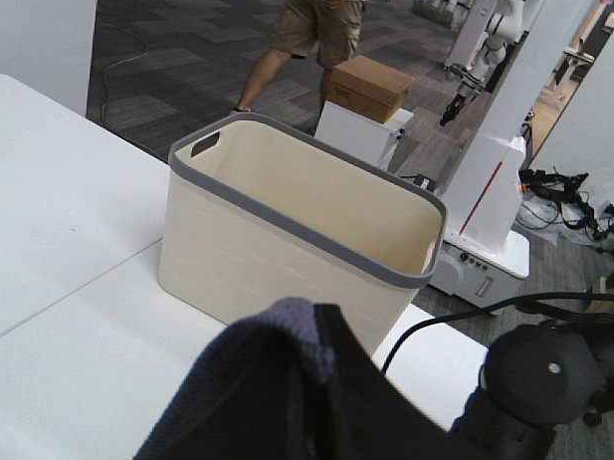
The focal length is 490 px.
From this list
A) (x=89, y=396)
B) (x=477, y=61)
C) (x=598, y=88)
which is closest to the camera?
(x=89, y=396)

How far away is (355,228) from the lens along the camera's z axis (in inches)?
31.25

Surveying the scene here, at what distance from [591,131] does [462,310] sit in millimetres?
2037

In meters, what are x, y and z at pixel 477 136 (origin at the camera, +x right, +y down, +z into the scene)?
(0.694, -0.380, 1.998)

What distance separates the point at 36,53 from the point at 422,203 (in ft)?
3.47

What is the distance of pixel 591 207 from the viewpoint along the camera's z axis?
11.016 ft

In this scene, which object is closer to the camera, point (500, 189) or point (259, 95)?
point (500, 189)

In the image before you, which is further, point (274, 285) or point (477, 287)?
point (477, 287)

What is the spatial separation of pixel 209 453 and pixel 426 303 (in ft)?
7.14

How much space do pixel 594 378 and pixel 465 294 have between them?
1.88 metres

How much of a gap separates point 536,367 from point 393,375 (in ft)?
1.10

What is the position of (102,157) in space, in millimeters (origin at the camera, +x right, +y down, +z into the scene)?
(-386, -136, 925)

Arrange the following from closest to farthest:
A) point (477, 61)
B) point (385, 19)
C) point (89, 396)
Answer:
1. point (89, 396)
2. point (477, 61)
3. point (385, 19)

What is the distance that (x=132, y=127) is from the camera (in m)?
2.66

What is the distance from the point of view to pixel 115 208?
819 mm

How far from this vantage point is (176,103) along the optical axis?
10.136 ft

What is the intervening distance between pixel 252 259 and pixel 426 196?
29.2 cm

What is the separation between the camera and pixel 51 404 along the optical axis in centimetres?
52.4

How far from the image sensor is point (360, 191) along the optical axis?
2.536 feet

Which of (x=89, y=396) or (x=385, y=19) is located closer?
(x=89, y=396)

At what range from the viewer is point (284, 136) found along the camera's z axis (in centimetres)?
79.1

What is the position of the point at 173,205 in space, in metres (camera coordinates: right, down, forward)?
(-0.170, -0.031, 0.624)

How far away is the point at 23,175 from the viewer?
81.1cm
